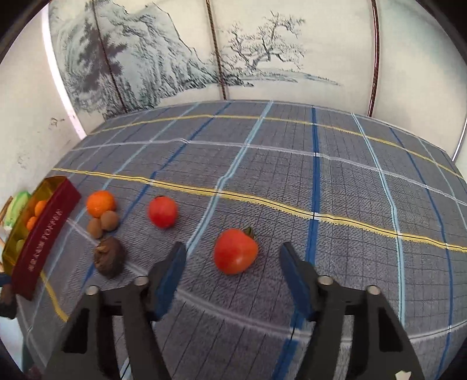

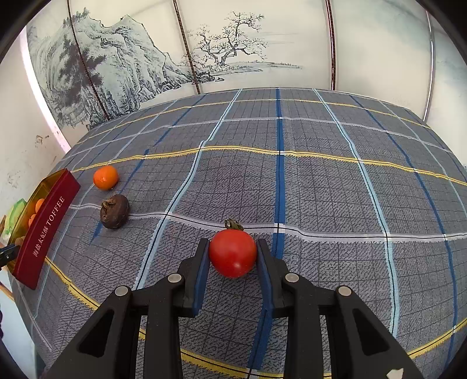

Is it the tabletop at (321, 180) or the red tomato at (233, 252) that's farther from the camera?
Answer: the tabletop
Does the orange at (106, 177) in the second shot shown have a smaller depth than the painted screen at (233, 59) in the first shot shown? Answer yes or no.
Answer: yes
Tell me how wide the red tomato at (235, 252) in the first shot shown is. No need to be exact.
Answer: 35 millimeters
